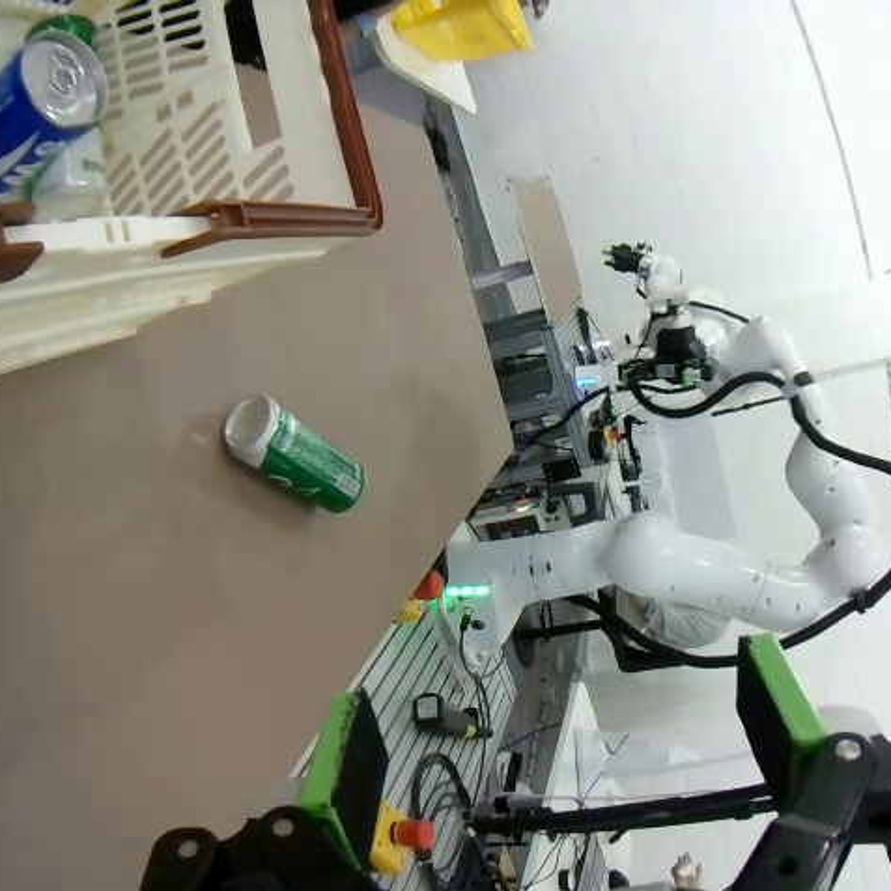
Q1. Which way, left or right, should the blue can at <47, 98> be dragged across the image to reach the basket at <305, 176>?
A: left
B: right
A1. B

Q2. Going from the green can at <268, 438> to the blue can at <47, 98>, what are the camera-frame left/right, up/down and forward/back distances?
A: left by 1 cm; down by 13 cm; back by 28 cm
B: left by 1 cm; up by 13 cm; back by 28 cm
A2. B

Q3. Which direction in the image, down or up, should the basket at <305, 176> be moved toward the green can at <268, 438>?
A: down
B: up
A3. A

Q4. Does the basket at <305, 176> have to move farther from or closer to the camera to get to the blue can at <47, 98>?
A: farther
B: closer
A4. B

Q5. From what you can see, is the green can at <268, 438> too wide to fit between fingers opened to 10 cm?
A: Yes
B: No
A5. B

